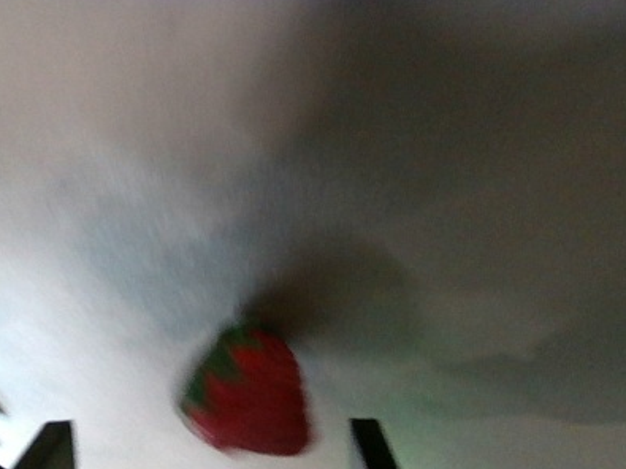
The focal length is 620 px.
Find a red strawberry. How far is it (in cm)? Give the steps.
Pixel: (243, 403)
Edge pixels: (242, 449), (255, 328)
Span in the image = √((255 - 242)² + (449 - 328)²) = 122 px
Real span ≈ 3.4 cm
Distance from the camera = focal length × real span / span in the image = 620 × 3.4 / 122 = 17.3 cm
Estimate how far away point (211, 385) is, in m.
0.17
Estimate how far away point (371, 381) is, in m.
0.16
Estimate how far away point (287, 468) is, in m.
0.27
